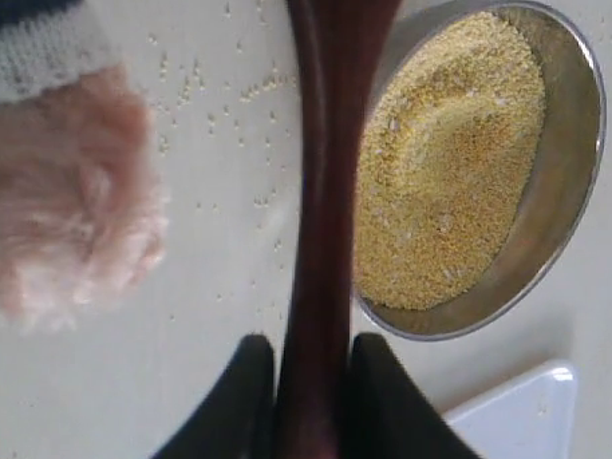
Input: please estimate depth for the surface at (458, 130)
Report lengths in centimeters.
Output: The camera is 27.6 centimeters from the surface at (458, 130).
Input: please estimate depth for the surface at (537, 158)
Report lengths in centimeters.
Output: The camera is 29.6 centimeters from the surface at (537, 158).
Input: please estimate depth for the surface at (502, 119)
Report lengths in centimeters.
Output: The camera is 28.2 centimeters from the surface at (502, 119).
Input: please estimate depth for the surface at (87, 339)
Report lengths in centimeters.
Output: The camera is 26.6 centimeters from the surface at (87, 339).
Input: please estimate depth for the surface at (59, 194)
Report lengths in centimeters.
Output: The camera is 13.7 centimeters from the surface at (59, 194).
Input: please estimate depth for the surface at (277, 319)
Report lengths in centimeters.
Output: The camera is 31.4 centimeters from the surface at (277, 319).
